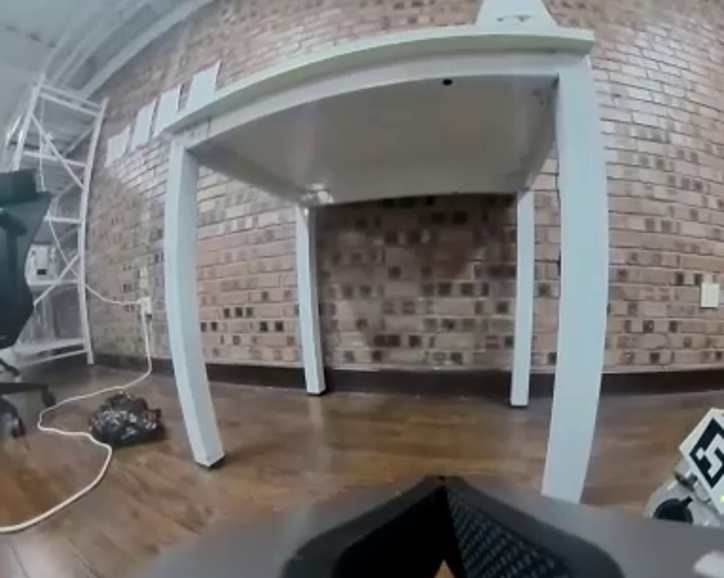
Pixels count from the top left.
Input: Which is the more faraway one, the spot at (334, 112) or the spot at (268, 290)? Reply in plain English.
Output: The spot at (268, 290) is further away.
Input: Which is the more faraway one, the spot at (213, 237) or the spot at (677, 294)? Reply in plain English.
Output: The spot at (213, 237) is further away.
Input: Which is the more faraway one, the spot at (186, 451) or the spot at (306, 319)? Reply in plain English.
Output: The spot at (306, 319) is further away.
Input: i need the depth for the spot at (580, 328)
I need it in metres. Reply in plain English.
Output: That's 0.291 m.
Input: Work out how far the spot at (334, 112) is from the spot at (580, 328). I need it in metres. Reply in plain English.
Output: About 0.537 m.
Input: I'd like to know the distance between the spot at (268, 290) and the spot at (186, 451). I need it in metres. Reply in plain English.
Output: Looks like 0.670 m.
